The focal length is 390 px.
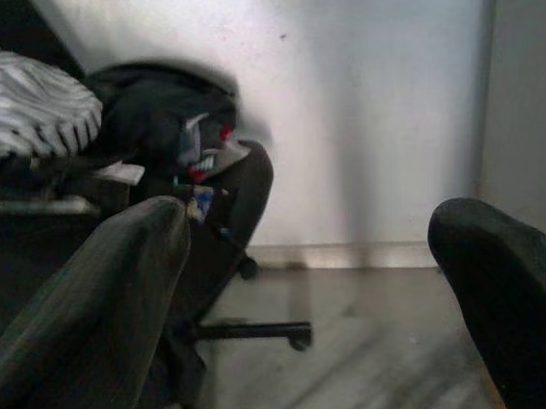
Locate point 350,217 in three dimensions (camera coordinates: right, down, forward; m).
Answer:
(0.196, 0.035, 1.006)

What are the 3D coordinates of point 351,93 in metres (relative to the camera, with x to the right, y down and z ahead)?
(0.165, -0.237, 0.829)

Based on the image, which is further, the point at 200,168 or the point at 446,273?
the point at 200,168

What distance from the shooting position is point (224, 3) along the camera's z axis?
0.764 meters

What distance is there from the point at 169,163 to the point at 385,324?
625 millimetres

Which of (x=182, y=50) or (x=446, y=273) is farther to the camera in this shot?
(x=182, y=50)

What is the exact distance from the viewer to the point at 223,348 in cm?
97.4

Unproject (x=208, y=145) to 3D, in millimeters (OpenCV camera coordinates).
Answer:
(-120, -109, 729)

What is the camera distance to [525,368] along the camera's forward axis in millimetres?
68

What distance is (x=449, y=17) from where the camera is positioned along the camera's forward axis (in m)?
0.716

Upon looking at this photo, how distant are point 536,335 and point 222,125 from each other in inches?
28.77

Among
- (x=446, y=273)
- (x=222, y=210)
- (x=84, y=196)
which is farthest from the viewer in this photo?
(x=222, y=210)

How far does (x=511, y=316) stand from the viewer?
0.070 m

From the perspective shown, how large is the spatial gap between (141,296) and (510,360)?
0.229ft

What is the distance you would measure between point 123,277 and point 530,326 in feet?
0.229

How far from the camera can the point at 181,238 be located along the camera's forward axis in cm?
10.1

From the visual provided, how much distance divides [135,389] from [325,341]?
3.008 ft

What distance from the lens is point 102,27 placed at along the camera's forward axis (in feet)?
2.725

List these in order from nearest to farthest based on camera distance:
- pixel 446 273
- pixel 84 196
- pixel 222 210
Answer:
1. pixel 446 273
2. pixel 84 196
3. pixel 222 210

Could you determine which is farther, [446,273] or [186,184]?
[186,184]

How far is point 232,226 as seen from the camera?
643 mm

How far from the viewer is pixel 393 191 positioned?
3.098ft

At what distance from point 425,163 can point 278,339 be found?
546 millimetres
